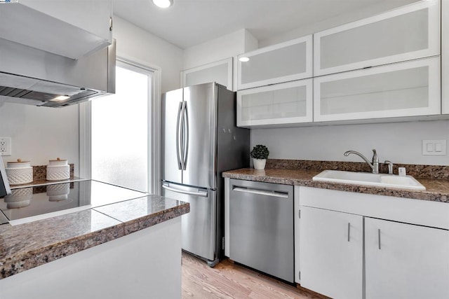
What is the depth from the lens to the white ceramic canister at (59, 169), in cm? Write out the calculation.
Edge pixels: (46, 169), (70, 169)
Actual size across the view: about 17.6 cm
Size in the image = 70 - 46 = 24 px
Focal length: about 220 px
Depth = focal length * actual size / size in the image = 220 * 17.6 / 24 = 161.3 cm
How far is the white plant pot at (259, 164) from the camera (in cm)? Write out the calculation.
Edge pixels: (252, 160), (266, 160)
Actual size across the view: about 15.3 cm
Size in the image = 266 - 252 = 14 px
Depth = focal length * actual size / size in the image = 220 * 15.3 / 14 = 240.4 cm
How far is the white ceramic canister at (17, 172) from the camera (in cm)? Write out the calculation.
Edge pixels: (6, 172), (33, 172)
Actual size across the view: about 17.2 cm
Size in the image = 33 - 6 = 27 px
Depth = focal length * actual size / size in the image = 220 * 17.2 / 27 = 140.1 cm
